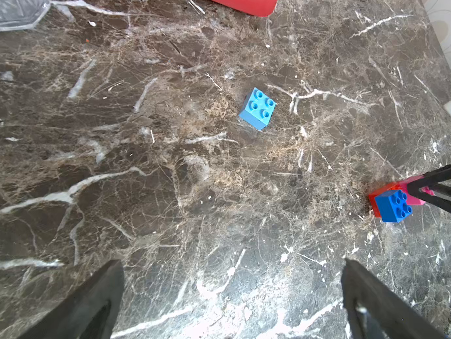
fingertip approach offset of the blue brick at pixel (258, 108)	0.180 m
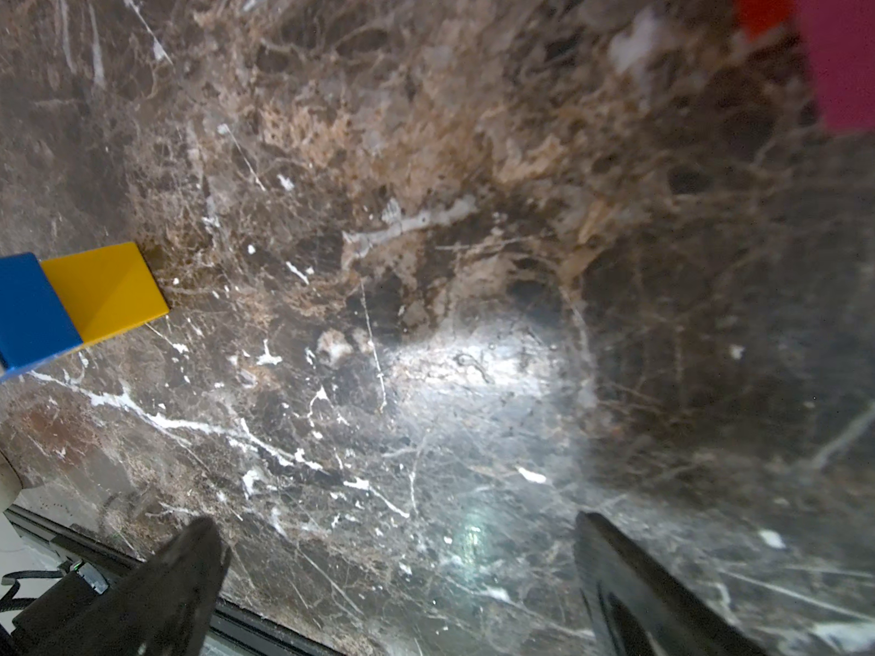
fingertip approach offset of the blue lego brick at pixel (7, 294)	0.041 m
